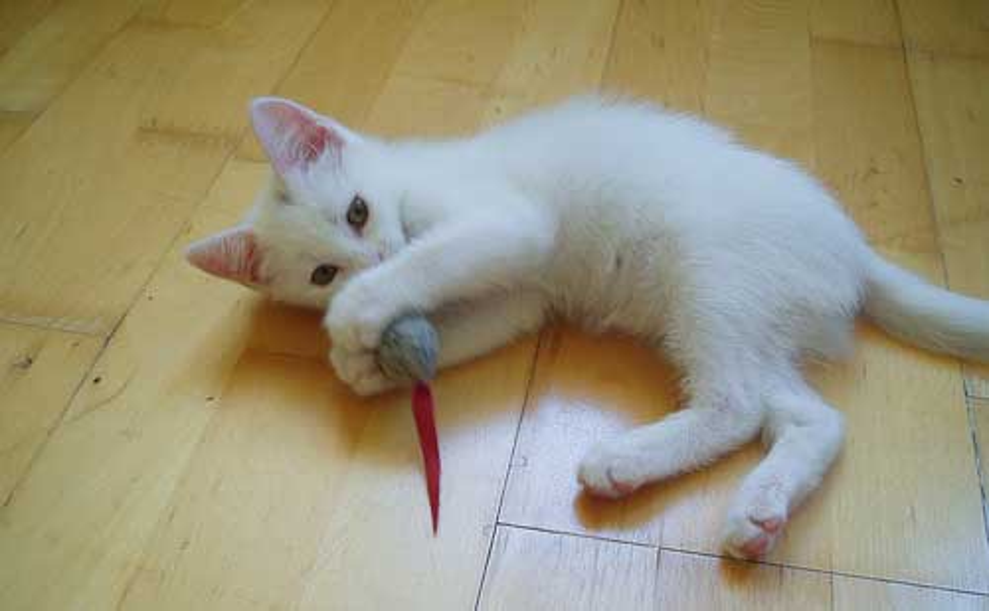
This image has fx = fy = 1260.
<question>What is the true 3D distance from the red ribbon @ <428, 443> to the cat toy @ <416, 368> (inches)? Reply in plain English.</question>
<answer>The Euclidean distance from the red ribbon @ <428, 443> to the cat toy @ <416, 368> measures 1.4 inches.</answer>
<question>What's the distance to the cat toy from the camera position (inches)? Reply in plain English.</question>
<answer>From where the picture was taken, the cat toy is about 21.3 inches away.</answer>
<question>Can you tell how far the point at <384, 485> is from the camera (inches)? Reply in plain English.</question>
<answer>In this image, the depth of the point at <384, 485> is roughly 21.6 inches.</answer>
